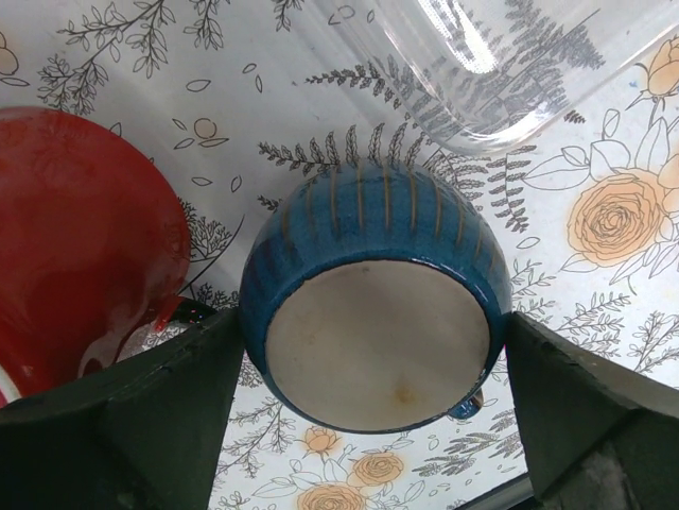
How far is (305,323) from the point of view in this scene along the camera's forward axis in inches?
4.83

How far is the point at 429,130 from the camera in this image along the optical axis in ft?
0.52

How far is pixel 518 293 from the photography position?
7.51 inches

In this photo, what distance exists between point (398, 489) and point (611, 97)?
0.23 meters

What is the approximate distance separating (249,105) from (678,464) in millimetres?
148

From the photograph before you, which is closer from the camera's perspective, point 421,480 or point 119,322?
point 119,322

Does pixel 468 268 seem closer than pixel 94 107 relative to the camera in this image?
Yes

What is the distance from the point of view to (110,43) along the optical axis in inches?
5.86

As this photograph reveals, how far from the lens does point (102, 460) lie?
0.07 meters

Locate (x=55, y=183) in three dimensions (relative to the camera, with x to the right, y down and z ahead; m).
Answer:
(-0.077, -0.019, 0.130)

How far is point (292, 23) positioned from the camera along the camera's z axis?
0.473 feet

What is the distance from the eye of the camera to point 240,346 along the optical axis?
0.14 metres

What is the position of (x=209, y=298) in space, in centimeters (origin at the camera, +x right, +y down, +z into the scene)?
(-5.4, 1.8, 19.5)

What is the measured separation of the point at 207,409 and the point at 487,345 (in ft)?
0.25

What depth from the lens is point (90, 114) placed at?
0.524 feet

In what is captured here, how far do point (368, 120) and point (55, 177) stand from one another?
95 millimetres
